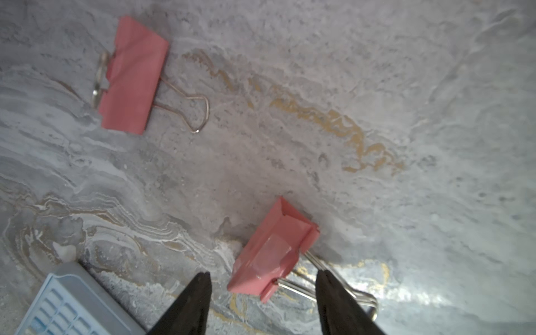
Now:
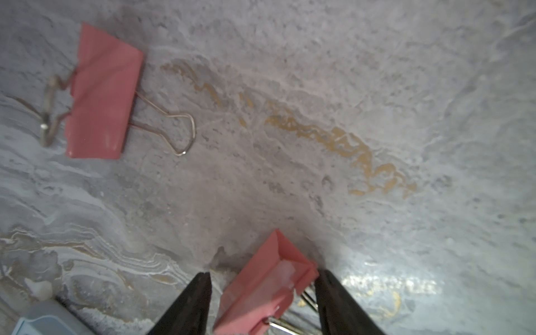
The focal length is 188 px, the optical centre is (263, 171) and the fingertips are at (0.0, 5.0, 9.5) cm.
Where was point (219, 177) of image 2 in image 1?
[227, 153]
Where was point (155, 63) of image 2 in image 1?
[177, 52]
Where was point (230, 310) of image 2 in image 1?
[240, 274]
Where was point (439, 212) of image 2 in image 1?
[424, 190]
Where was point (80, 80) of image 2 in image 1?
[117, 63]
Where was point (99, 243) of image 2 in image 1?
[120, 211]
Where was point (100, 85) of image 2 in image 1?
[132, 68]
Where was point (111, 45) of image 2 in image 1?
[143, 34]
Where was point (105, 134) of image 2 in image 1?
[133, 110]
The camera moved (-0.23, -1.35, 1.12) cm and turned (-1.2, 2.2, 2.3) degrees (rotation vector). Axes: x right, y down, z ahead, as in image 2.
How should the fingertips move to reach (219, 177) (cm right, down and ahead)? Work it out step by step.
Same point in image 1: (227, 153)
Lens distortion: small
Without the rotation = (227, 153) rotated by (1.2, -2.2, -2.3) degrees = (219, 150)
Disparity in y = 150 − 177 = -27 px
Pixels from centre = 150 − 171 = -21 px
Depth = (focal length × move down − pixels from centre × move ahead) / disparity = (188 × (-1.35) − (-21) × 1.12) / (-27) = (-253.8 − (-23.52)) / (-27) = -230.28 / (-27) = 8.5 cm
Right of the camera = (x − centre x) × depth / focal length = (219 − 263) × 8.5 / 188 = -2.0 cm
Down from the camera = (y − centre y) × depth / focal length = (177 − 171) × 8.5 / 188 = 0.3 cm
From the fingertips = (right, down, depth) − fingertips = (-2.0, 0.3, 8.5) − (0.0, 5.0, 9.5) = (-2.0, -4.7, -1.0) cm
Between the fingers? no
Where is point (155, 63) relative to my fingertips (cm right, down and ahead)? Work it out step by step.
Same point in image 1: (177, 52)
Lens distortion: small, but non-square pixels can throw off triangulation
Depth by eye ≈ 8.6 cm
Right of the camera ≈ -5.0 cm
Down from the camera ≈ -4.6 cm
From the fingertips = (right, down, depth) − fingertips = (-5.0, -4.6, 8.6) − (0.0, 5.0, 9.5) = (-5.0, -9.6, -0.9) cm
Between the fingers? no
